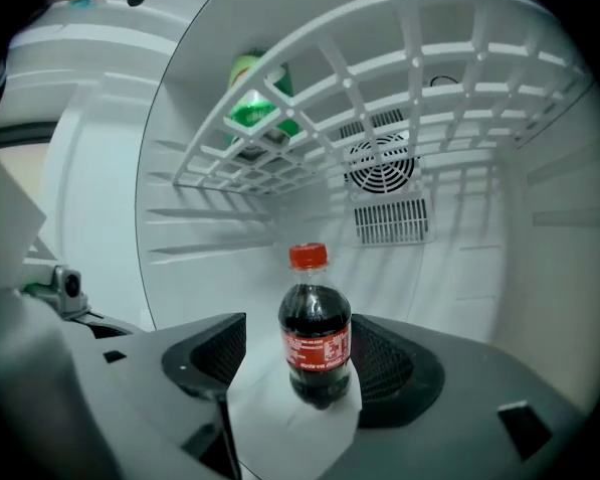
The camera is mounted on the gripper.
(1) Depth of pixel (426, 176) from the viewer, in centimeters?
Solution: around 14 cm
(2) Camera distance of pixel (249, 186), in centimeters?
Solution: around 19 cm
(3) Give the 3D distance separating pixel (351, 290) and pixel (350, 232). Report lengths in centimeters.
Solution: around 8 cm
(4) What depth does the camera see pixel (398, 231) at, in centimeters?
Solution: around 17 cm
(5) Can you tell how far pixel (373, 290) is from the camera, in centimeters?
Solution: around 19 cm
(6) What's the depth to pixel (350, 232), in centimeters?
Solution: around 20 cm
(7) What's the distance to pixel (351, 290) from the camera position, in centimeters?
Solution: around 20 cm
